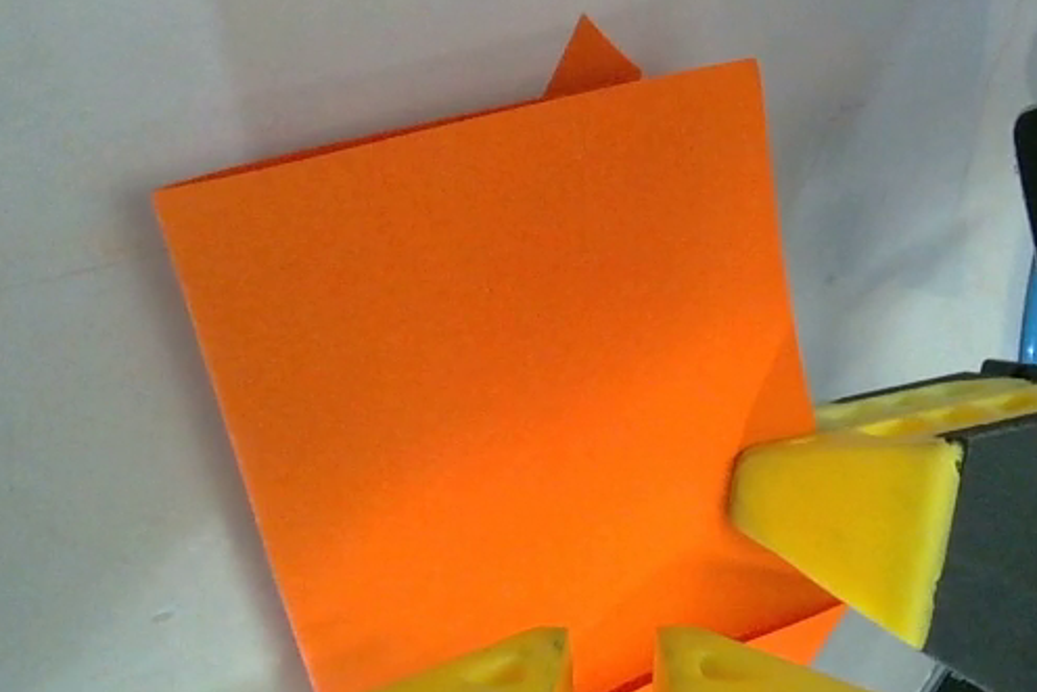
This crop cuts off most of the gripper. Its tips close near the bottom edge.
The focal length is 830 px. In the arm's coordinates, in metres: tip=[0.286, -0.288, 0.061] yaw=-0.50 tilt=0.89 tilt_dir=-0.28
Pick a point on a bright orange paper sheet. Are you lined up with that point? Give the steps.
Bright orange paper sheet: at (498, 341)
Going straight down, the gripper lands at: (414, 567)
Offset right in the image ≈ 0.016 m
Offset up in the image ≈ 0.029 m
Image right, in the arm's axes = (cos(yaw), sin(yaw)) = (cos(-0.50), sin(-0.50)) = (0.878, -0.479)
Image up, in the arm's axes = (-sin(yaw), cos(yaw)) = (0.479, 0.878)
Move = offset right × image right + offset up × image up = 0.016 × (0.878, -0.479) + 0.029 × (0.479, 0.878) = (0.028, 0.018) m
Target = tip + move = (0.286, -0.288) + (0.028, 0.018) = (0.314, -0.270) m
Length of the move = √(0.028² + 0.018²) = 0.033 m
Lined up (within 0.02 m)? 0.033 ≥ 0.02, so no
